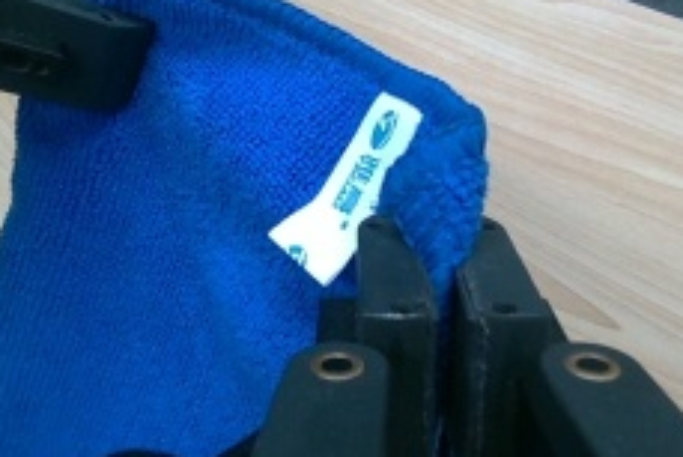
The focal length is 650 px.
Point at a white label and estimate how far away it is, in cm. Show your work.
Pixel: (314, 234)
Endpoints: (298, 261), (416, 111)
Apparent size = √((416 − 298)² + (261 − 111)²) = 191 px
Physical size ≈ 3.0 cm
Depth = focal length × physical size ÷ apparent size = 650 × 3.0 ÷ 191 = 10.2 cm
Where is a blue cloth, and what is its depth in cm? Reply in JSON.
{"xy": [147, 309], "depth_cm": 14.9}
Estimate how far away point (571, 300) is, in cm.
24.5
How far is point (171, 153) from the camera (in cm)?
13.9
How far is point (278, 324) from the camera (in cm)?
11.9
